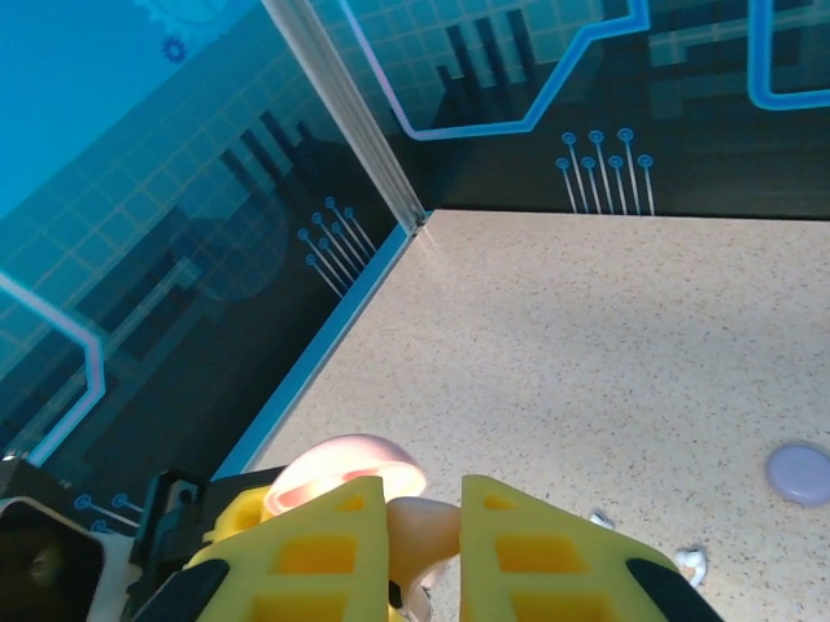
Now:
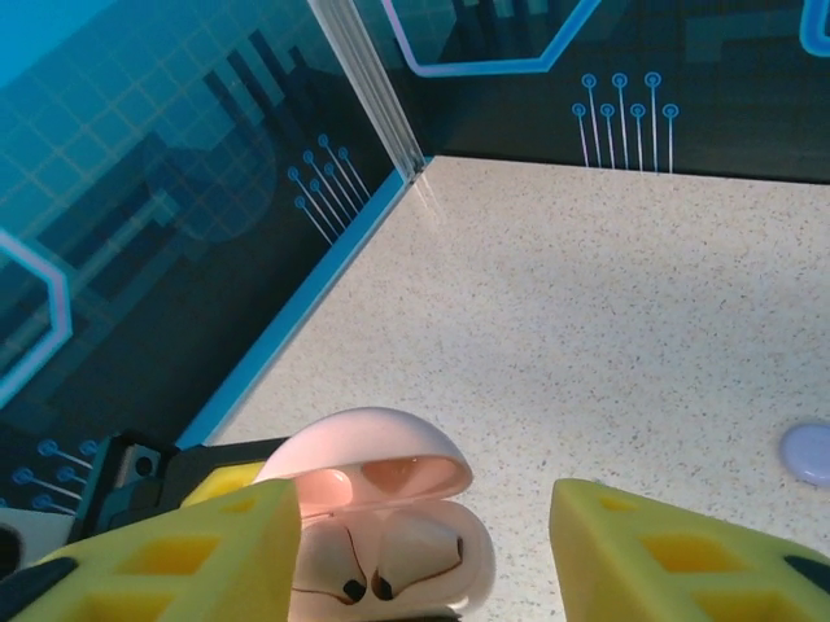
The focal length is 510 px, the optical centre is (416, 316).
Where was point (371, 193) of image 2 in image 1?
[377, 247]
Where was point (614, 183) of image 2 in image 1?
[600, 227]
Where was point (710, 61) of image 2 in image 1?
[674, 117]
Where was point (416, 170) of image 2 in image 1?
[418, 223]
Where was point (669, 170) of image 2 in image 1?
[651, 213]
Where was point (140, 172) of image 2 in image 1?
[166, 243]
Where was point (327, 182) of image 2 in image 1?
[335, 239]
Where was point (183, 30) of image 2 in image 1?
[202, 116]
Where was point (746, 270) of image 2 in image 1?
[726, 303]
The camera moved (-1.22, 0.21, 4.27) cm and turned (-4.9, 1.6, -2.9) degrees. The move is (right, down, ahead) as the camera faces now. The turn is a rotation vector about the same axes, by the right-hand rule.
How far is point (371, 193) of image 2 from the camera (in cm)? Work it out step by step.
Match in image 1: (377, 247)
Lens distortion: small
Corrected for the turn = (377, 247) rotated by (4.9, -1.6, 2.9) degrees = (367, 199)
Parallax in y = 199 - 193 = 6 px, too small to triangulate
Estimated depth: about 87.2 cm
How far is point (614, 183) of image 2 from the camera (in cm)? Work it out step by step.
Match in image 1: (600, 227)
Lens distortion: small
Corrected for the turn = (600, 227) rotated by (4.9, -1.6, 2.9) degrees = (593, 192)
Parallax in x = 593 - 614 = -21 px
Pixels from centre = 593 - 416 = 177 px
Depth = (focal length * move right - pixels from centre * move ahead) / parallax = (510 * (-1.22) - 177 * 4.27) / (-21) = (-622.2 - 755.79) / (-21) = -1377.99 / (-21) = 65.6 cm
